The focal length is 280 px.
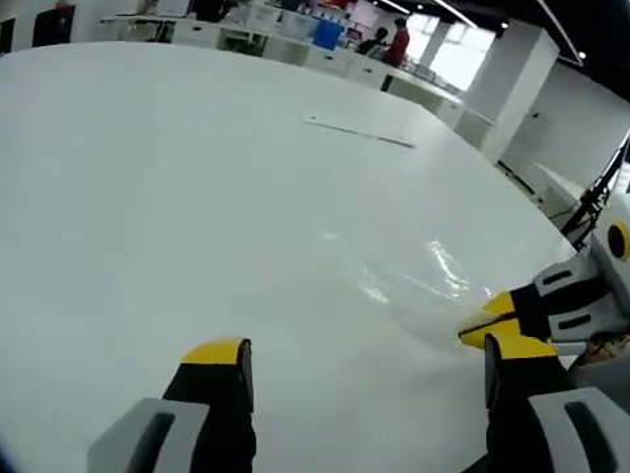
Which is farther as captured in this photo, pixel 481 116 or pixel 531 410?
pixel 481 116

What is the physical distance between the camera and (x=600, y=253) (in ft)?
0.417

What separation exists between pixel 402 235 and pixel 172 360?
295mm

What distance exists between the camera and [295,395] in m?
0.175

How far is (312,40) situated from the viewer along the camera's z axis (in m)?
1.936

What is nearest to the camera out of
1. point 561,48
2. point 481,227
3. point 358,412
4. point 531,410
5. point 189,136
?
point 531,410

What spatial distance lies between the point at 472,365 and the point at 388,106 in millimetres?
911

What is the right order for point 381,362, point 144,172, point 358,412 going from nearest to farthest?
point 358,412, point 381,362, point 144,172

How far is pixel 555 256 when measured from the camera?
1.472ft

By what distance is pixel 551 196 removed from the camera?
153.8cm

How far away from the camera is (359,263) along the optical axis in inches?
11.40

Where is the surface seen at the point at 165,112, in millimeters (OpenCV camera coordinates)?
(-275, -206, 413)

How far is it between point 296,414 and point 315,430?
0.055ft

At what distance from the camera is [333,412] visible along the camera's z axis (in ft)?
0.560

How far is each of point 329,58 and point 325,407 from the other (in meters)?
2.390

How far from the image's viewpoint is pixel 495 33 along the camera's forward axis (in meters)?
3.201

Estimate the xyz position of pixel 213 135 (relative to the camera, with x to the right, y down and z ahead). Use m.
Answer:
(-0.165, -0.152, 0.400)

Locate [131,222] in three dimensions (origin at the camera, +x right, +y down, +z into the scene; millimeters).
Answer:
(-185, -9, 236)

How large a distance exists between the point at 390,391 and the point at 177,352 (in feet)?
0.528

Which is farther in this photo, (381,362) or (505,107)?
(505,107)

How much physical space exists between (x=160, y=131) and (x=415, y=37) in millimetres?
6442

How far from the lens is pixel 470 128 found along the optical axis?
2.951 metres
